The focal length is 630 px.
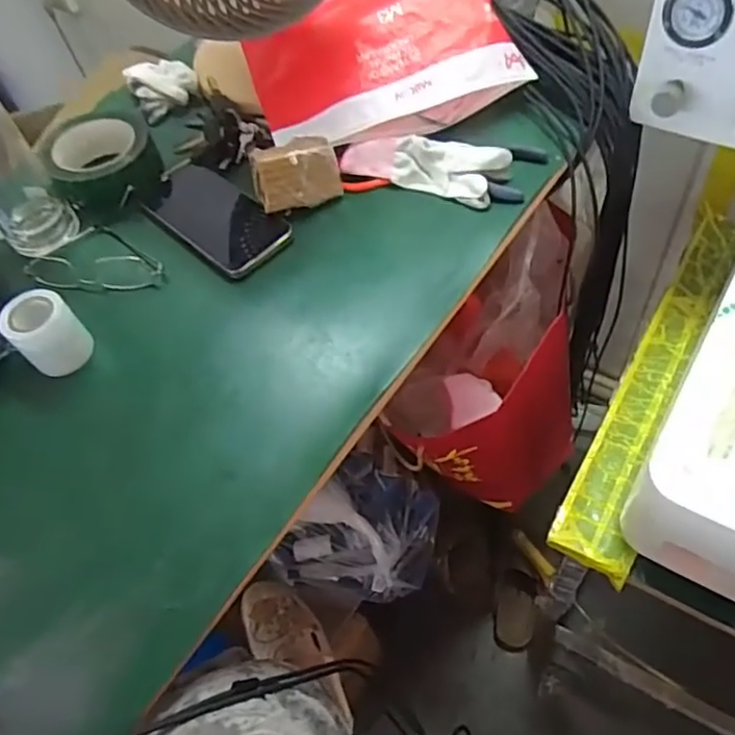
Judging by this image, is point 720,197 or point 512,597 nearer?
point 720,197

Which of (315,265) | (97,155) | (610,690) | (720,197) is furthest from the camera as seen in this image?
(610,690)

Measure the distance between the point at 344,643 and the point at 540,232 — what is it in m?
0.567

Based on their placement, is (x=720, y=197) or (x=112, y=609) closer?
(x=112, y=609)

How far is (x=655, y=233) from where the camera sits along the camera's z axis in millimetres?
977

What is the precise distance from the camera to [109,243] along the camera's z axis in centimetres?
61.7

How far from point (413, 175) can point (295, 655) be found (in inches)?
22.08

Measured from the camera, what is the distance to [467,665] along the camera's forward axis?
3.390 feet

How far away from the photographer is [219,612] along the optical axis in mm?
411

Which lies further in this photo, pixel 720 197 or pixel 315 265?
pixel 720 197

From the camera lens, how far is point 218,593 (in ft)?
1.371

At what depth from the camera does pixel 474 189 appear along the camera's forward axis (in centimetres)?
58.6

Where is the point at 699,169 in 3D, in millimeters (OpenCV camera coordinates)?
(474, -279, 895)

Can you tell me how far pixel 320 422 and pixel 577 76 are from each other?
427 mm

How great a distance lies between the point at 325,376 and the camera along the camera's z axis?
524mm

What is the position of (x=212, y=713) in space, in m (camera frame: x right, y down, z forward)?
(-0.097, 0.219, 0.391)

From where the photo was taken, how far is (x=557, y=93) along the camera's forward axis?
636 mm

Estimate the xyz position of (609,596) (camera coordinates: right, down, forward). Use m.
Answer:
(0.416, 0.392, 1.033)

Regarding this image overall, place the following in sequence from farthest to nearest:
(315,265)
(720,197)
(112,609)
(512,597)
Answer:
(512,597) > (720,197) > (315,265) > (112,609)

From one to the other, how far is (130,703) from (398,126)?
21.49 inches

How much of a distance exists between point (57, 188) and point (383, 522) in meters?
0.494

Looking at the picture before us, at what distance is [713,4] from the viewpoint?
1.768 feet

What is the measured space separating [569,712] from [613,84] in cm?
90.6
